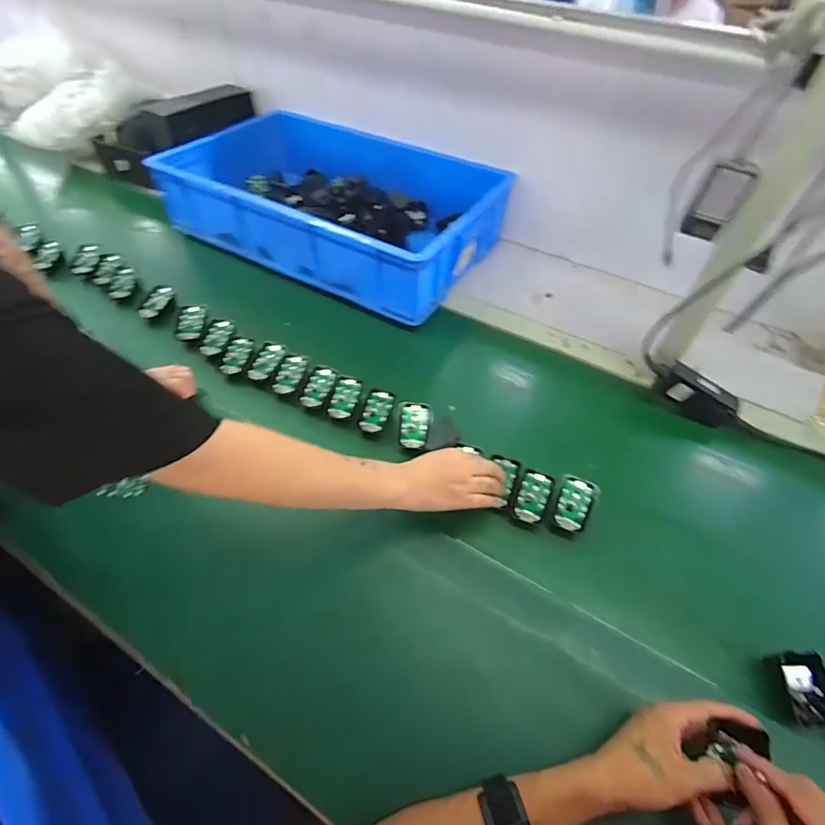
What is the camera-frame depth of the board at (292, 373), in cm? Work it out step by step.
Edges: (301, 355), (279, 396)
Actual size across the view ≈ 7.4 cm
Size in the image = √((301 - 279)² + (396 - 355)²) = 47 px
Focal length ≈ 460 px
Distance = focal length · actual size / size in the image = 460 · 7.4 / 47 = 72.4 cm
